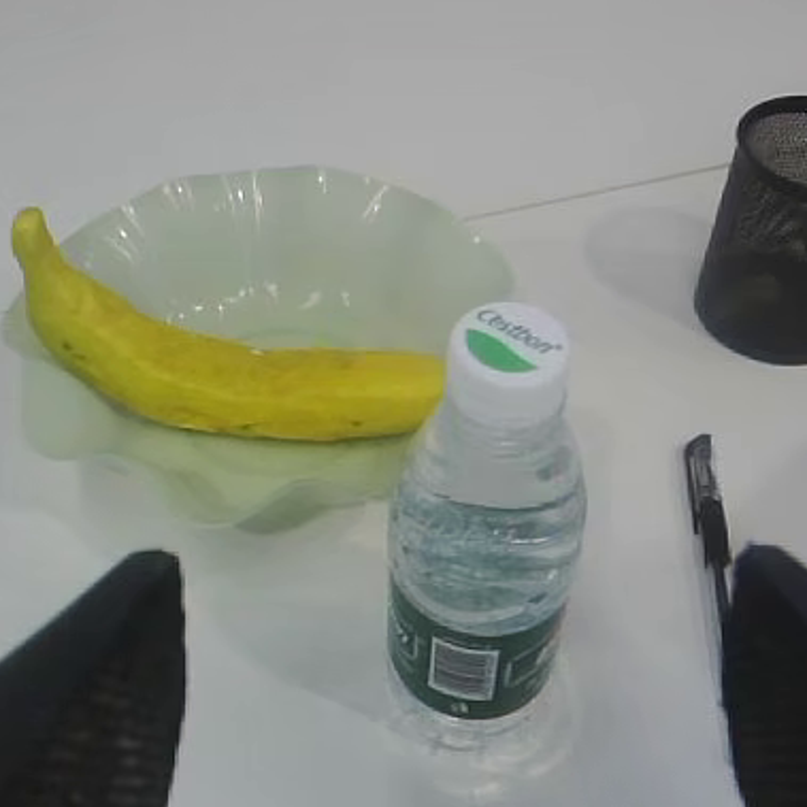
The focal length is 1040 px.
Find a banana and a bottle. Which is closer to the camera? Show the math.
Banana: pixel (186, 380), depth ≈ 45.2 cm
Bottle: pixel (488, 503), depth ≈ 29.1 cm
Depths: 29.1 < 45.2
Answer: bottle
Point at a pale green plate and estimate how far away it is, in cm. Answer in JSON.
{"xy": [271, 254], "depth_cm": 53.3}
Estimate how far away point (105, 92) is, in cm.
68.5
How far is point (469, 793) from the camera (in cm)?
36.3
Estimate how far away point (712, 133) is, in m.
0.682
